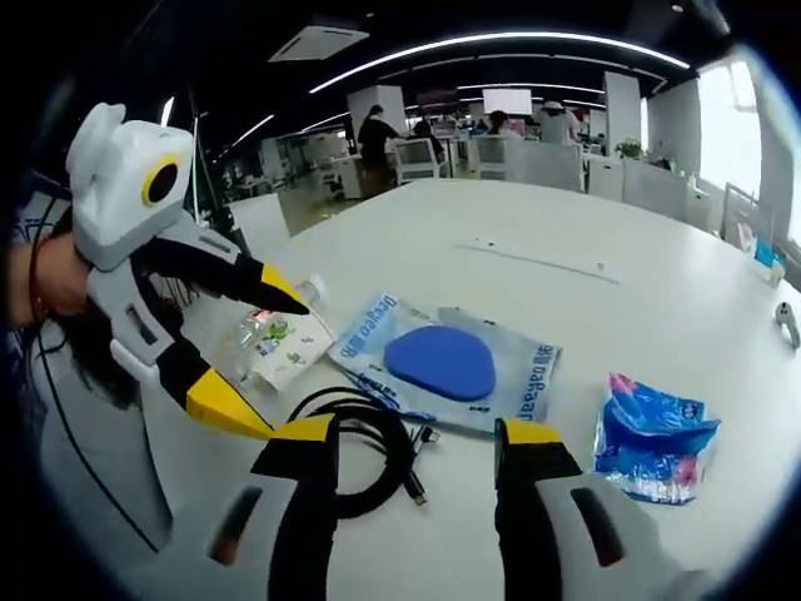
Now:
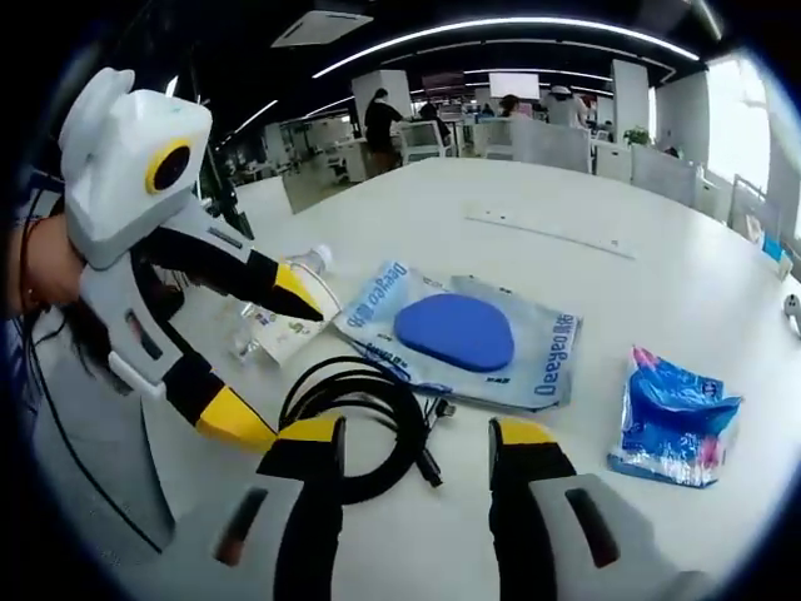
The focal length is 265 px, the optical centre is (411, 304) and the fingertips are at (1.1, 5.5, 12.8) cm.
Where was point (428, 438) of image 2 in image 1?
[414, 462]
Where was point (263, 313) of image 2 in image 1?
[262, 345]
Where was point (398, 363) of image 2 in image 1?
[388, 393]
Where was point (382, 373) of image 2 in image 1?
[372, 402]
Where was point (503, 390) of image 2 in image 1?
[484, 418]
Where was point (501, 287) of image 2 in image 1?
[485, 319]
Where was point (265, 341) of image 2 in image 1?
[265, 370]
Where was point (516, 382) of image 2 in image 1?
[496, 411]
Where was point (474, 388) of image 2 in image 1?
[457, 416]
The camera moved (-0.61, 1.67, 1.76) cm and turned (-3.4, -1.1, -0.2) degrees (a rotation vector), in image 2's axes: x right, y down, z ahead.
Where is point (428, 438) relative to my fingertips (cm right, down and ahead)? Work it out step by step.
In image 1: (414, 462)
Lens distortion: significant, but it mostly cancels in the depth
Without the rotation = (414, 462) rotated by (3.4, 1.1, 0.2) degrees = (418, 441)
Shift in x = 418 − 428 = -10 px
Pixels from centre = 418 − 411 = 7 px
Depth = (focal length × move right − pixels from centre × move ahead) ÷ shift = (265 × (-0.61) − 7 × 1.76) ÷ (-10) = (-161.65 − 12.32) ÷ (-10) = -173.97 ÷ (-10) = 17.4 cm
Right of the camera ≈ 1.3 cm
Down from the camera ≈ 9.6 cm
Offset = (right, down, depth) − fingertips = (1.3, 9.6, 17.4) − (1.1, 5.5, 12.8) = (0.2, 4.1, 4.6) cm
Would the fingertips close on that exact spot? no
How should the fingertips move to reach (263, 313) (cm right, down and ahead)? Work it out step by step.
In image 1: (262, 345)
Lens distortion: too large to triangulate
Depth by eye ≈ 20.9 cm
Right of the camera ≈ -13.1 cm
Down from the camera ≈ 0.8 cm
Offset = (right, down, depth) − fingertips = (-13.1, 0.8, 20.9) − (1.1, 5.5, 12.8) = (-14.2, -4.7, 8.1) cm
Would the fingertips close on that exact spot? no
